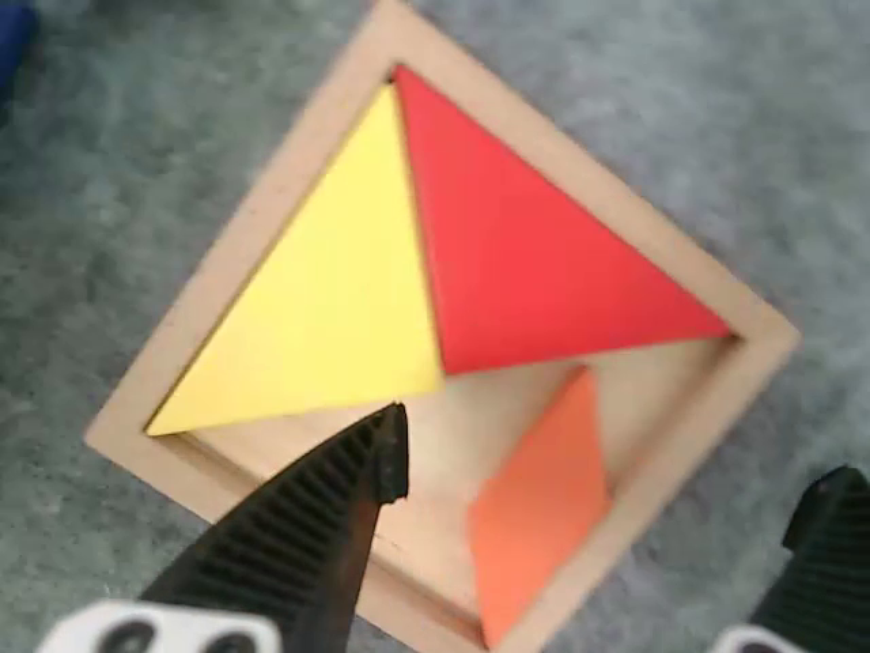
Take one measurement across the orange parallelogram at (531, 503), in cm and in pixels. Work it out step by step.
Actual size ≈ 2.9 cm
Opposite edges: (495, 475), (581, 543)
Apparent size = √((581 - 495)² + (543 - 475)²) = 110 px
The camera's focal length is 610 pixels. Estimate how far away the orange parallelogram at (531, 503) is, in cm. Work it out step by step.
Depth = focal length · actual size / apparent size = 610 · 2.9 / 110 = 16.1 cm
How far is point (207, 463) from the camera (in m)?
0.152
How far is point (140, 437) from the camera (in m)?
0.146
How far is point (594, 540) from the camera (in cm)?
16.0
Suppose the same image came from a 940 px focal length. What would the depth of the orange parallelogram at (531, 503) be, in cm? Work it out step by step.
Depth = focal length · actual size / apparent size = 940 · 2.9 / 110 = 24.8 cm
